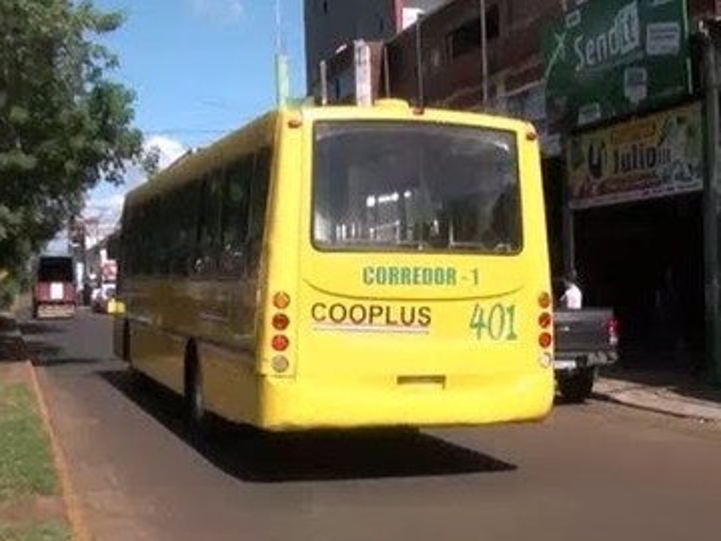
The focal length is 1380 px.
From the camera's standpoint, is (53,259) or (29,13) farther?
(53,259)

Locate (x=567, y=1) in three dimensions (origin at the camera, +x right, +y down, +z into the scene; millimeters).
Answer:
(4402, -5717, 29351)

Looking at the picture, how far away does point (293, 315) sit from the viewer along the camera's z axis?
37.0ft

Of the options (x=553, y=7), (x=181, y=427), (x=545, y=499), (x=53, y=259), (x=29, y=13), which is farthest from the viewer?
(x=53, y=259)

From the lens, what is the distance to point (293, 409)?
11.2 m

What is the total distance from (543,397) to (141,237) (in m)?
9.35

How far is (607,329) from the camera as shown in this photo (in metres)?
19.2

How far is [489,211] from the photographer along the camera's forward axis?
11.8 m

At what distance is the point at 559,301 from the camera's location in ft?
77.3

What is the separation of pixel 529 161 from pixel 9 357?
2120 centimetres

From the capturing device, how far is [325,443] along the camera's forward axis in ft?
45.6

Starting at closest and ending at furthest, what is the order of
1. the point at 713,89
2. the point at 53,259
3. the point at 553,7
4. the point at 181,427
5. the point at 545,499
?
the point at 545,499 < the point at 181,427 < the point at 713,89 < the point at 553,7 < the point at 53,259

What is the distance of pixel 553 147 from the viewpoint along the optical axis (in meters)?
26.1

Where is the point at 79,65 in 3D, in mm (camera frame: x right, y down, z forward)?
(-5516, -4022, 27172)

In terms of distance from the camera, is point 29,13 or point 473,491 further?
point 29,13

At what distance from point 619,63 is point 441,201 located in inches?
449

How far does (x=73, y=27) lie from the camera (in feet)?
82.7

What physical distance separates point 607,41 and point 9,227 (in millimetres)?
13651

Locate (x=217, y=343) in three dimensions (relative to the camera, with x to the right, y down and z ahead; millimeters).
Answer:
(-1391, 711, 13376)

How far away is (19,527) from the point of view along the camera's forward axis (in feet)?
28.5

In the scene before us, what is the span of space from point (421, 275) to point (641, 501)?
8.54 feet

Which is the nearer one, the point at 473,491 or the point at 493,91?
the point at 473,491

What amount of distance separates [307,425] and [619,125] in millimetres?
13600
